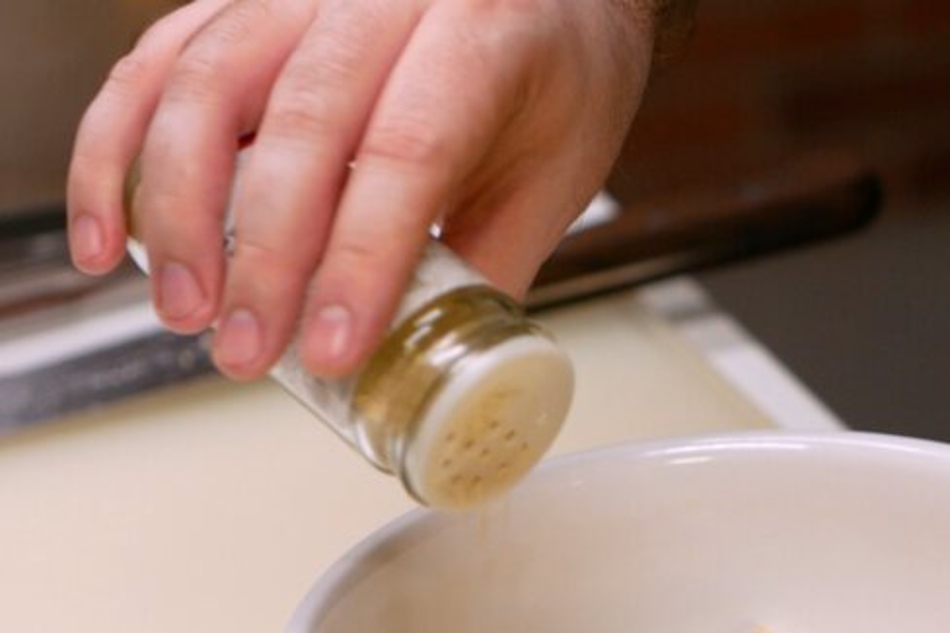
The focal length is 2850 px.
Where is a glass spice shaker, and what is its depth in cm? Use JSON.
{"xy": [442, 386], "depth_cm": 59.5}
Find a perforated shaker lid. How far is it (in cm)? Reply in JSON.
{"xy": [489, 423], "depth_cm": 60.8}
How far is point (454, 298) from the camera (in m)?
0.61
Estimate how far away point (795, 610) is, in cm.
74.5
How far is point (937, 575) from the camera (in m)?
0.73
